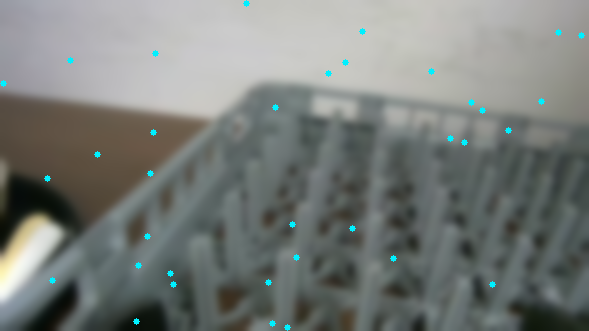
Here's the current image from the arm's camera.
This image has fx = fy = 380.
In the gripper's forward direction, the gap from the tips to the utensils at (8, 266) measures 6.6in.
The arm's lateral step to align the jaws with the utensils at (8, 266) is 10.5in to the left.
